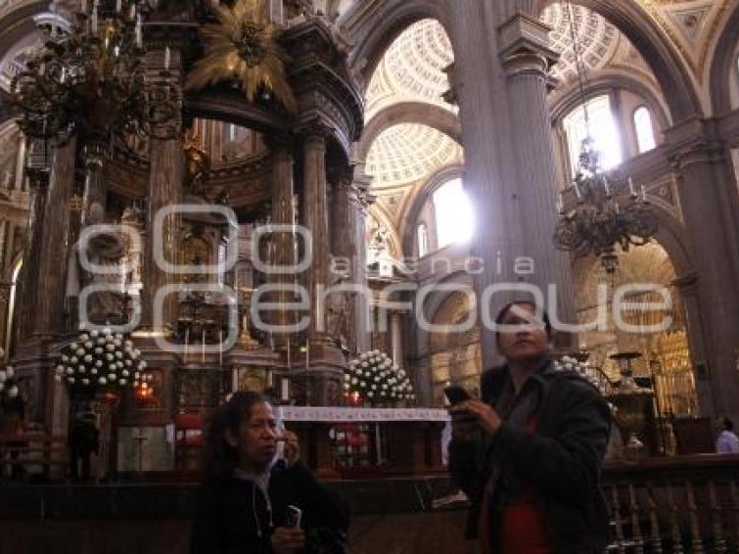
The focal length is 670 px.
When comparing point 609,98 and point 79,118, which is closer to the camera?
point 79,118

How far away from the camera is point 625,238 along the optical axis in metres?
11.1

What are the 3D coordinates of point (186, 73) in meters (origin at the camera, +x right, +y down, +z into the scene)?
(-3.02, -3.35, 11.06)

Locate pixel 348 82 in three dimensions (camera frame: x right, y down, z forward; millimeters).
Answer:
(-377, -3549, 12300)

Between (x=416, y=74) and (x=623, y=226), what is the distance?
12683 mm

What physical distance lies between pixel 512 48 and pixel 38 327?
8590 millimetres

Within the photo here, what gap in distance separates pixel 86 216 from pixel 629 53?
53.9 feet

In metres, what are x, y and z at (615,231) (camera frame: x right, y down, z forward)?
(3.93, -0.73, 10.87)

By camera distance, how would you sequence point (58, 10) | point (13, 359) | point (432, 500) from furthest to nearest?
point (58, 10) → point (13, 359) → point (432, 500)

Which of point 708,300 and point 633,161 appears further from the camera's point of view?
point 633,161

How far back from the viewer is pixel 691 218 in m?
17.3

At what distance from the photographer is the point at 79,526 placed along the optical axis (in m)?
4.09

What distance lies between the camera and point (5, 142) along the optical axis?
22.3 meters

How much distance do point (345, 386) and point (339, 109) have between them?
5.22 metres

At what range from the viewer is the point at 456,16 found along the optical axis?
12.1 meters

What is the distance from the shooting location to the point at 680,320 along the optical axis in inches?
740

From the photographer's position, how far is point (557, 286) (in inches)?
391

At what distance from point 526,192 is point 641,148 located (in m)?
11.3

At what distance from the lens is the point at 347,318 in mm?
11909

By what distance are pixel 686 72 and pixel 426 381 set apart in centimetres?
1390

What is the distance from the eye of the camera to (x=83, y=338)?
7333 mm

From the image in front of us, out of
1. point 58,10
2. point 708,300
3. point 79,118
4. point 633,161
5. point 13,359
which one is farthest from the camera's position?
point 633,161

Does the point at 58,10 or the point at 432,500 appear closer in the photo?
the point at 432,500
